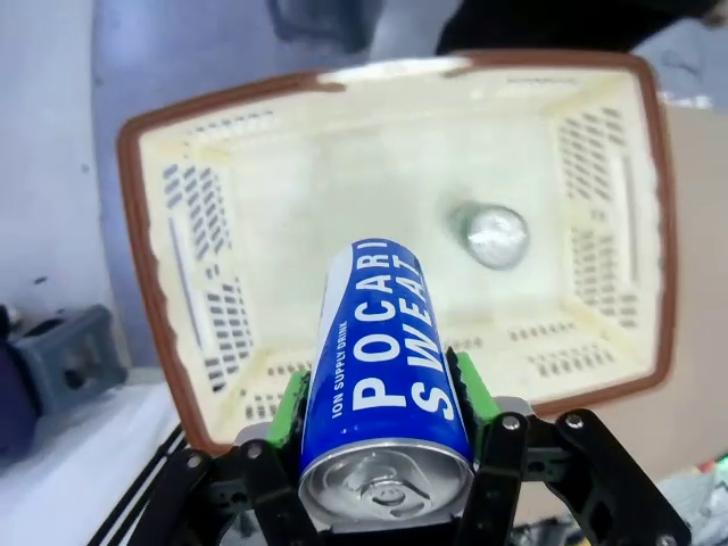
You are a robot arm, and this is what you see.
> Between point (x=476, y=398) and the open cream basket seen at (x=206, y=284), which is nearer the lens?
Point (x=476, y=398)
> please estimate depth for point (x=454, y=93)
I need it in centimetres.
Around 31.0 centimetres
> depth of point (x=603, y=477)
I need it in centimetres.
Around 8.1 centimetres
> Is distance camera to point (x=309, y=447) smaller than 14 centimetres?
Yep
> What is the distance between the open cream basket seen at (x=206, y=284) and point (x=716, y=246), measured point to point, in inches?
Around 26.2 inches
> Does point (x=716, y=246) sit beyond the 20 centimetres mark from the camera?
Yep
